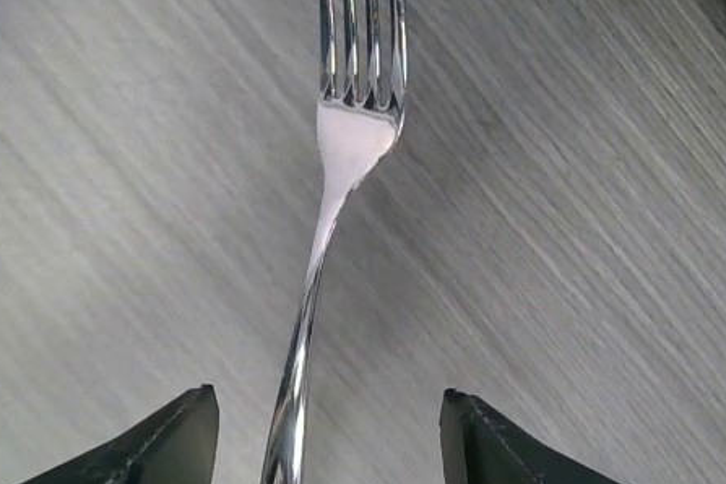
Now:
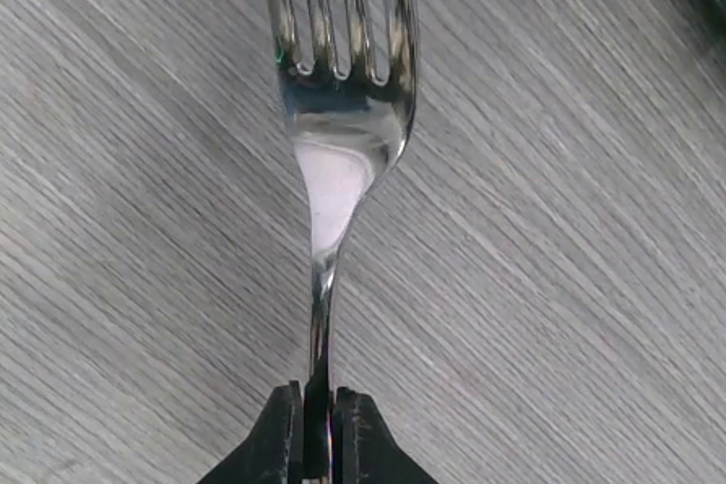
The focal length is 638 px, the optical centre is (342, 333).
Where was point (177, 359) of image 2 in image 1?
[287, 314]
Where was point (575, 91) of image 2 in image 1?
[649, 144]
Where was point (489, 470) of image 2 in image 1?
hidden
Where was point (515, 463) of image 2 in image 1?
hidden
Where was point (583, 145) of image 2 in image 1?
[651, 190]
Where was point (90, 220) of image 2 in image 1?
[243, 200]
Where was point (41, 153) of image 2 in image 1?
[218, 149]
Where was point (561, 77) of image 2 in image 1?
[637, 131]
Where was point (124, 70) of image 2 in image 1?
[285, 95]
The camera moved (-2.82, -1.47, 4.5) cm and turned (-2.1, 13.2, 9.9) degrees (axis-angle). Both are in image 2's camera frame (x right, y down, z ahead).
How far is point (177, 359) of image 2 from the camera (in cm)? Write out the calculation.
In image 1: (287, 314)
Lens distortion: small
Without the rotation = (287, 314) rotated by (2.1, -13.2, -9.9) degrees = (129, 312)
Shift in x = 129 − 177 = -48 px
Pixels from centre = 129 − 342 = -213 px
Depth = (focal length × move right − pixels from centre × move ahead) / shift = (638 × (-2.82) − (-213) × 4.5) / (-48) = (-1799.16 − (-958.5)) / (-48) = -840.66 / (-48) = 17.5 cm
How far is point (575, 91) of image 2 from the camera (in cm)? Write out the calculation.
In image 1: (649, 144)
Lens distortion: small
Without the rotation = (649, 144) rotated by (2.1, -13.2, -9.9) degrees = (451, 98)
Shift in x = 451 − 575 = -124 px
Pixels from centre = 451 − 342 = 109 px
Depth = (focal length × move right − pixels from centre × move ahead) / shift = (638 × (-2.82) − 109 × 4.5) / (-124) = (-1799.16 − 490.5) / (-124) = -2289.66 / (-124) = 18.5 cm
